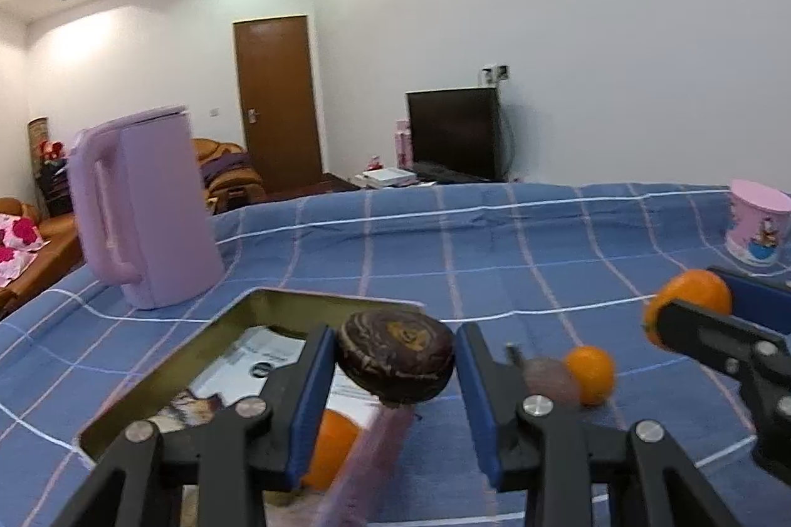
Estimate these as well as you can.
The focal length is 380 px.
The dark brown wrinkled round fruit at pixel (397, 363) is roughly 38 mm across.
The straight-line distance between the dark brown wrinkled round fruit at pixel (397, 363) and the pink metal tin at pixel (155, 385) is 187 mm.
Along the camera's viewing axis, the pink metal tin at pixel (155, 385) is 197 mm out.
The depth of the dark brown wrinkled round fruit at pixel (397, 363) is 108 mm.
